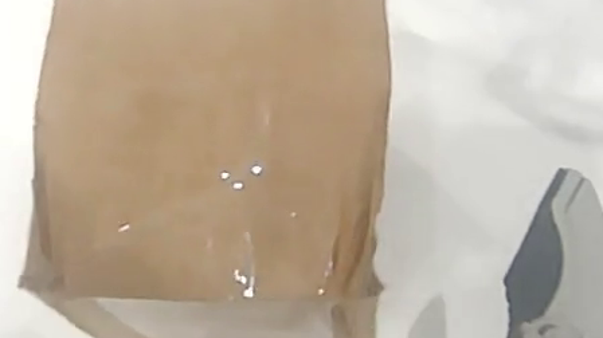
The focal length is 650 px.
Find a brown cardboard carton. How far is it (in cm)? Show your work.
Position in the image: (208, 133)
Edge pixels: (35, 150), (382, 167)
Size in pixels = √((382 - 35)² + (167 - 150)²) = 347 px
Physical size ≈ 7.1 cm
Depth = focal length × physical size / size in pixels = 650 × 7.1 / 347 = 13.3 cm
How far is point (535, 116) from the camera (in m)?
0.216
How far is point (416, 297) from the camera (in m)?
0.197
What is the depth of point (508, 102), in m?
0.220
